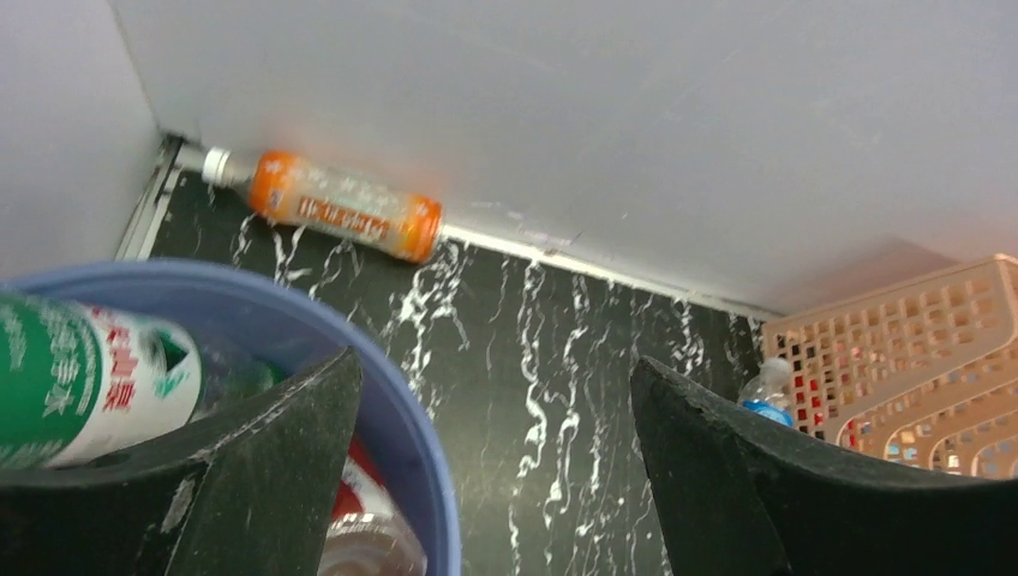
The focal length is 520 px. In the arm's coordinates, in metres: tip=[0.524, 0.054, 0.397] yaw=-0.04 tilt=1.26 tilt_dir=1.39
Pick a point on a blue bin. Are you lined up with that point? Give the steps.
Blue bin: pixel (277, 323)
Where the gripper would land if lowered vertically: (405, 406)
Offset right in the image ≈ -0.061 m
Offset up in the image ≈ 0.041 m
Image right, in the arm's axes = (cos(yaw), sin(yaw)) = (cos(-0.04), sin(-0.04)) = (0.999, -0.040)
Image up, in the arm's axes = (-sin(yaw), cos(yaw)) = (0.040, 0.999)
Move = offset right × image right + offset up × image up = -0.061 × (0.999, -0.040) + 0.041 × (0.040, 0.999) = (-0.059, 0.043) m
New position = tip + move = (0.524, 0.054) + (-0.059, 0.043) = (0.465, 0.097) m
Length of the move = √((-0.059)² + 0.043²) = 0.073 m
Lined up (within 0.02 m)? 0.073 ≥ 0.02, so no
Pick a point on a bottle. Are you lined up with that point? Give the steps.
Bottle: pixel (298, 192)
Where the gripper would land if lowered vertically: (405, 406)
Offset right in the image ≈ -0.064 m
Offset up in the image ≈ 0.213 m
Image right, in the arm's axes = (cos(yaw), sin(yaw)) = (cos(-0.04), sin(-0.04)) = (0.999, -0.040)
Image up, in the arm's axes = (-sin(yaw), cos(yaw)) = (0.040, 0.999)
Move = offset right × image right + offset up × image up = -0.064 × (0.999, -0.040) + 0.213 × (0.040, 0.999) = (-0.055, 0.215) m
New position = tip + move = (0.524, 0.054) + (-0.055, 0.215) = (0.469, 0.269) m
Length of the move = √((-0.055)² + 0.215²) = 0.222 m
Lined up (within 0.02 m)? 0.222 ≥ 0.02, so no
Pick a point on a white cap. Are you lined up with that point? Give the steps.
White cap: pixel (217, 156)
Where the gripper would land if lowered vertically: (405, 406)
Offset right in the image ≈ -0.136 m
Offset up in the image ≈ 0.242 m
Image right, in the arm's axes = (cos(yaw), sin(yaw)) = (cos(-0.04), sin(-0.04)) = (0.999, -0.040)
Image up, in the arm's axes = (-sin(yaw), cos(yaw)) = (0.040, 0.999)
Move = offset right × image right + offset up × image up = -0.136 × (0.999, -0.040) + 0.242 × (0.040, 0.999) = (-0.126, 0.247) m
New position = tip + move = (0.524, 0.054) + (-0.126, 0.247) = (0.398, 0.301) m
Length of the move = √((-0.126)² + 0.247²) = 0.277 m
Lined up (within 0.02 m)? 0.277 ≥ 0.02, so no
